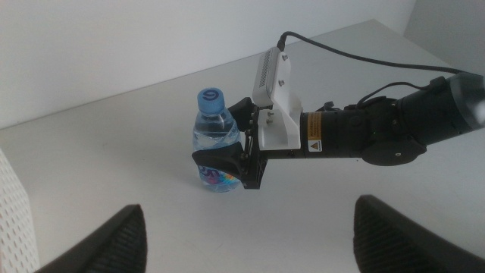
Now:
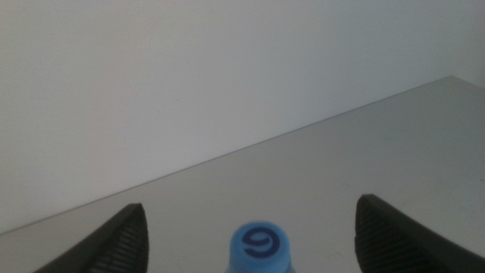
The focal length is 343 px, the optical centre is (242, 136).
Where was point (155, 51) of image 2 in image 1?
out of view
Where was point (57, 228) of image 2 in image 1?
[88, 111]
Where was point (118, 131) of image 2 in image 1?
[127, 46]
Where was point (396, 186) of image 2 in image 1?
[314, 90]
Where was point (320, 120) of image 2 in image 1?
[271, 44]
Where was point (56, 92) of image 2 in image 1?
[87, 16]
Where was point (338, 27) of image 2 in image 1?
out of view
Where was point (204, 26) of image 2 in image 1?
out of view
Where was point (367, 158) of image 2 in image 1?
[300, 72]
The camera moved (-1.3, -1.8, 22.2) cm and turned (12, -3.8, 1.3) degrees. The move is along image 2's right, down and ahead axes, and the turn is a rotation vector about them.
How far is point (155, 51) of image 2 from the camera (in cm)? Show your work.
Match in image 1: out of view, so can't triangulate
Depth ≈ 38.8 cm
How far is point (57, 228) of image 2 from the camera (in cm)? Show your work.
Match in image 1: (88, 111)
Lens distortion: small
With the camera's turn undone = (88, 111) rotated by (-12, 3.8, -1.3) degrees = (114, 186)
Parallax in x = 114 - 57 = 57 px
Pixels from centre = 114 - 242 = -128 px
Depth = (focal length · move right - pixels from centre · move ahead) / parallax = (343 · (-1.3) - (-128) · 22.2) / 57 = (-445.9 - (-2841.6)) / 57 = 2395.7 / 57 = 42.0 cm
